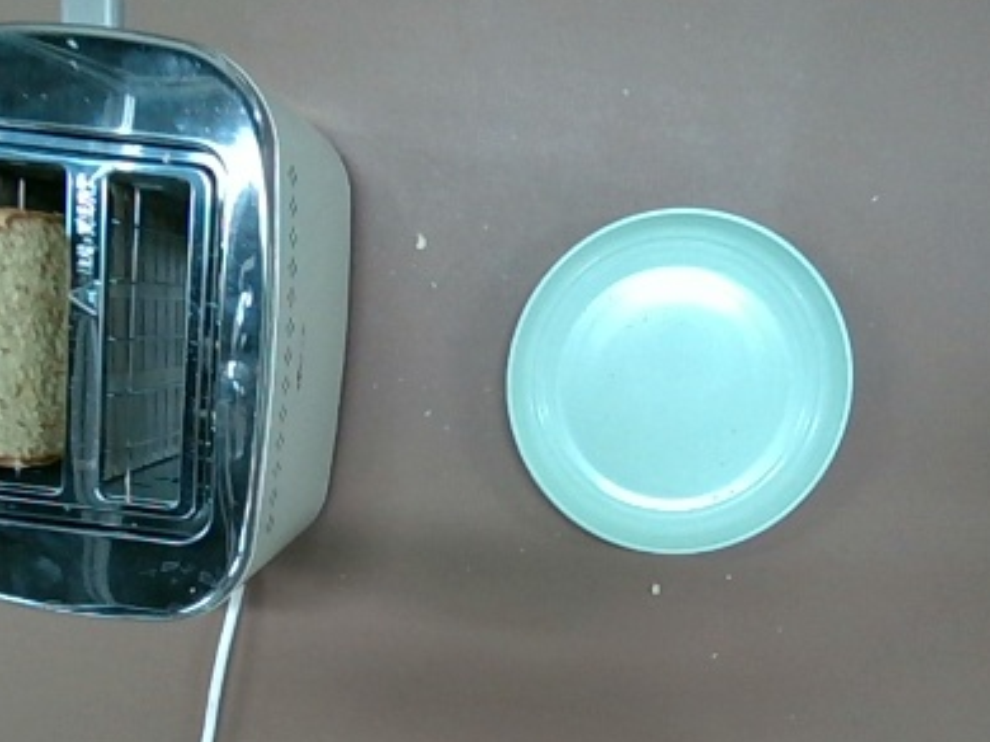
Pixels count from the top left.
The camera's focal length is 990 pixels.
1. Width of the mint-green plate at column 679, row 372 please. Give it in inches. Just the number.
7.8
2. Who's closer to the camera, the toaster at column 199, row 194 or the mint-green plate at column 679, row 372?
toaster
